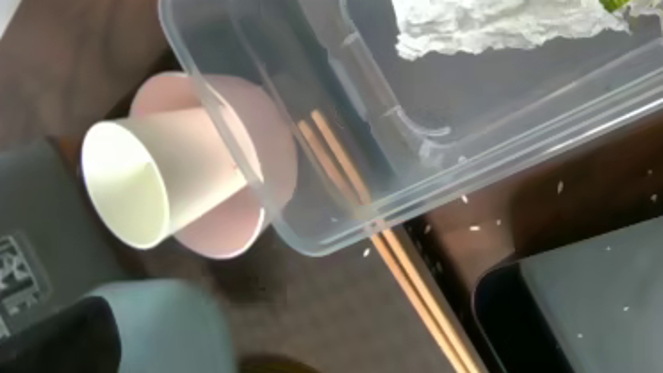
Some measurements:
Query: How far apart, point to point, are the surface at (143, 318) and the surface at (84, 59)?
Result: 241 mm
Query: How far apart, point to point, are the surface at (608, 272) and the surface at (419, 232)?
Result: 107 mm
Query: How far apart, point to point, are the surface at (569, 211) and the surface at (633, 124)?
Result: 55 mm
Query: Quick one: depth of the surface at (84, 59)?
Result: 489 mm
